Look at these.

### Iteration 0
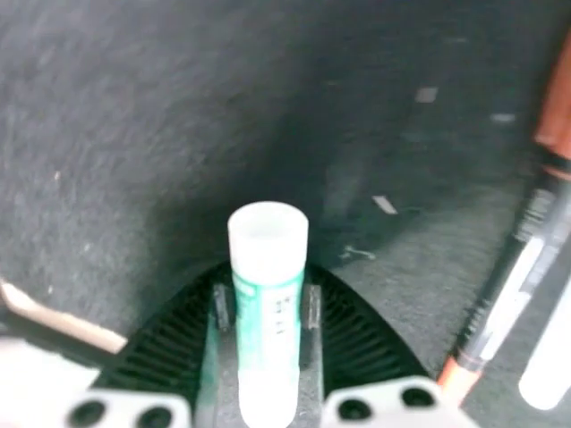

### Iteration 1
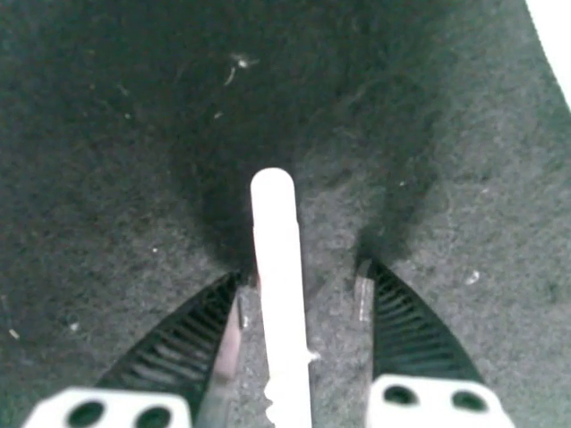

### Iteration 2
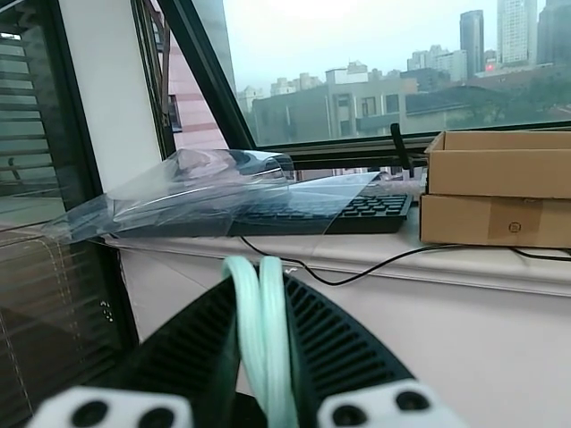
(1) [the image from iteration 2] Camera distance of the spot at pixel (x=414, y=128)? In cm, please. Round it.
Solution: 77
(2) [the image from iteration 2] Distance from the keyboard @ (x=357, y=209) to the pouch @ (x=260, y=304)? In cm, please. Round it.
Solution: 37
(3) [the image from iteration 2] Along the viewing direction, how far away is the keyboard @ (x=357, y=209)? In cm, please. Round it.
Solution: 47
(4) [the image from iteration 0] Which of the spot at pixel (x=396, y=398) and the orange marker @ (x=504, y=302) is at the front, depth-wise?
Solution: spot at pixel (x=396, y=398)
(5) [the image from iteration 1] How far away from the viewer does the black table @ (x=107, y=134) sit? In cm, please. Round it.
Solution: 11
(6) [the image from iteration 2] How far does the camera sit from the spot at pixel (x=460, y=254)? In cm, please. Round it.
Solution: 37
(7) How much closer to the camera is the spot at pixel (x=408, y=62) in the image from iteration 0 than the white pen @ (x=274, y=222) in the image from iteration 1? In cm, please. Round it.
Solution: 3
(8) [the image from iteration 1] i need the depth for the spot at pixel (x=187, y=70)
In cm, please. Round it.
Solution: 11
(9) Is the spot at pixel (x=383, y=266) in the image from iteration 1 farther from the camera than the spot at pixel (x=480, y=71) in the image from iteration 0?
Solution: yep
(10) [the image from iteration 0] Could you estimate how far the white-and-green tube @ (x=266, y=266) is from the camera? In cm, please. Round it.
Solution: 11
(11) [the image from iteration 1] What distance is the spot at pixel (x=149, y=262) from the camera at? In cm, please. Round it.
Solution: 13
